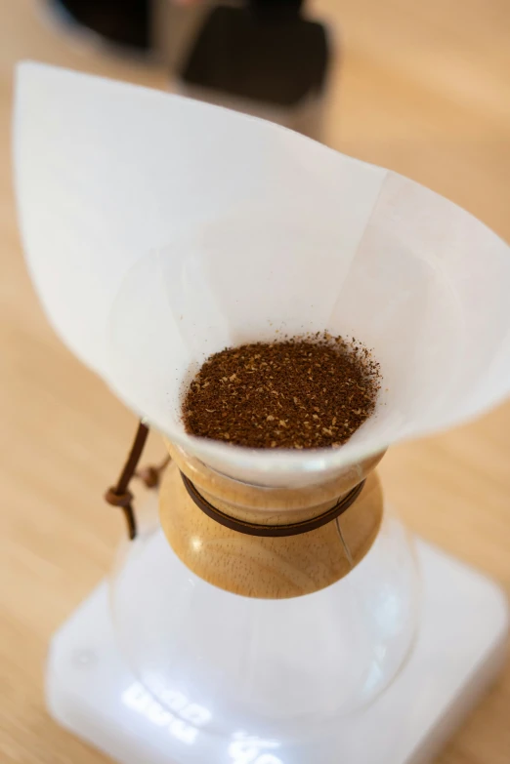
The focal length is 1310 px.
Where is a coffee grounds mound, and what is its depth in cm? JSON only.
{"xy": [284, 394], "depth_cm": 47.8}
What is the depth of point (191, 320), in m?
0.49
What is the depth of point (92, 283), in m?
0.46
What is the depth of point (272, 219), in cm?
48.9
